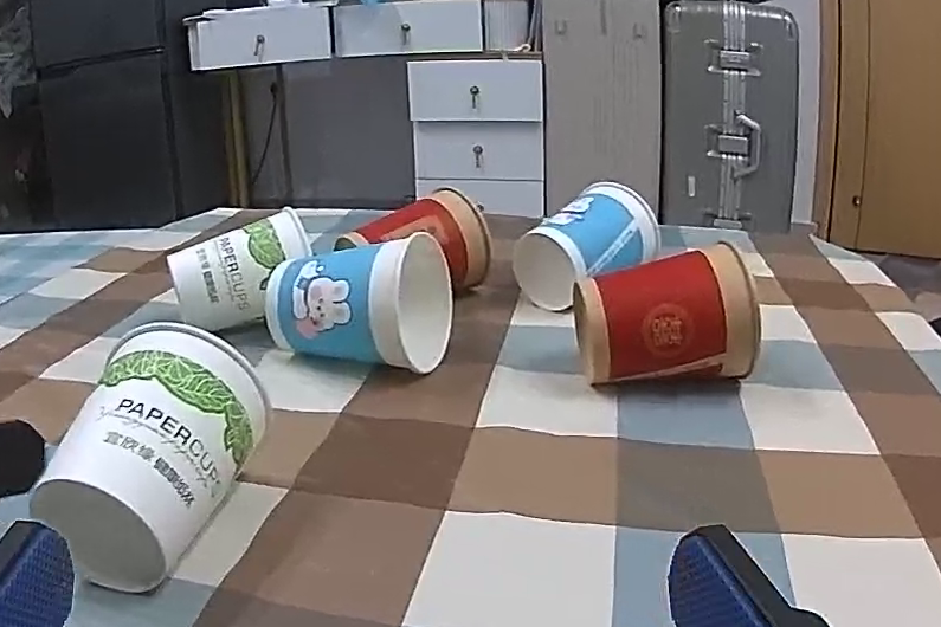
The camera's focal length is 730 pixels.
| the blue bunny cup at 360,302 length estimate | 0.104 metres. |
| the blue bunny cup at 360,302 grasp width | 0.061 metres. |
